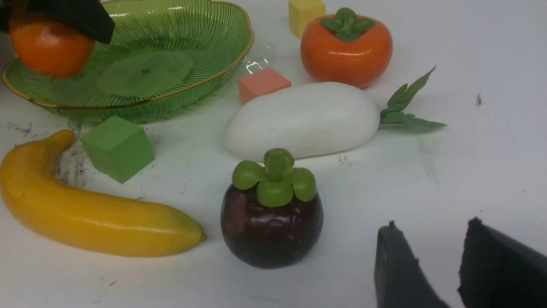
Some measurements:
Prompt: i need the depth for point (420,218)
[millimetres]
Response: about 272 millimetres

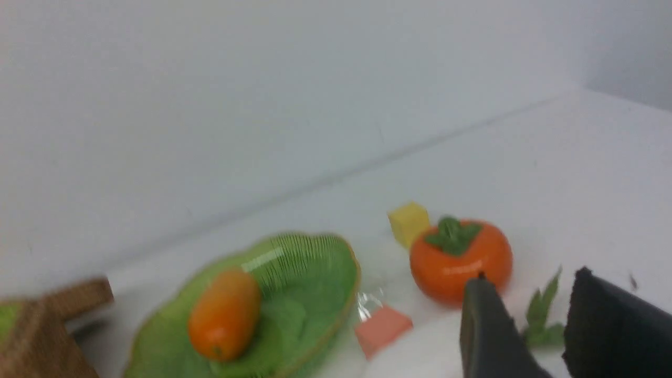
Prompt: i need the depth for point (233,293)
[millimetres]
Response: about 474 millimetres

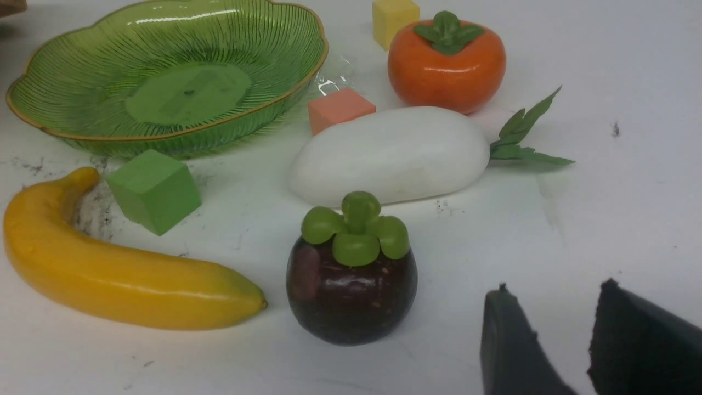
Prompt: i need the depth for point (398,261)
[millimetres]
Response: about 228 millimetres

